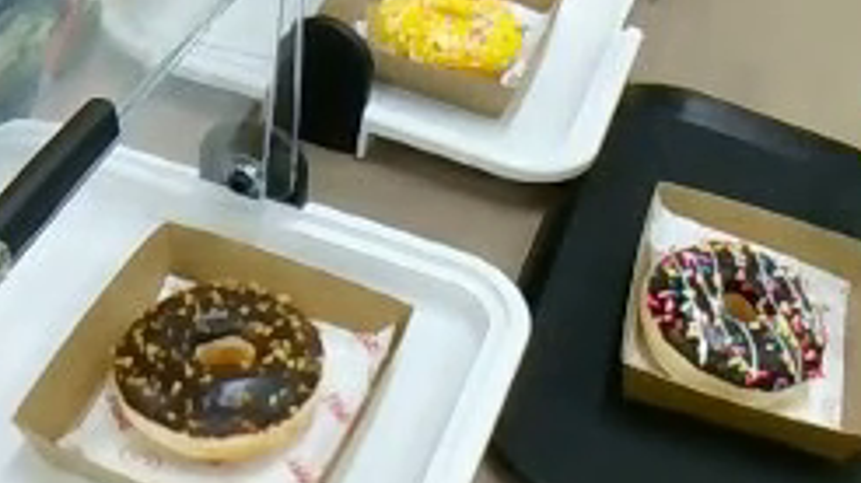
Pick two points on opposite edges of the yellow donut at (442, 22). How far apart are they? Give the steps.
Physical span ≈ 8.7 cm
Opposite edges: (377, 10), (518, 35)
Span in pixels = √((518 - 377)² + (35 - 10)²) = 143 px
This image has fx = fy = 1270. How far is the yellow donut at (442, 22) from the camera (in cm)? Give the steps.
Distance from the camera = focal length · physical span / span in pixels = 1270 · 8.7 / 143 = 77.3 cm
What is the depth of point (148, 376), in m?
0.549
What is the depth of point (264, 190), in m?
0.617
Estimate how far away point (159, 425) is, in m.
0.531
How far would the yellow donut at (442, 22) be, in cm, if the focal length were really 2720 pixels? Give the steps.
Distance from the camera = focal length · physical span / span in pixels = 2720 · 8.7 / 143 = 165.5 cm
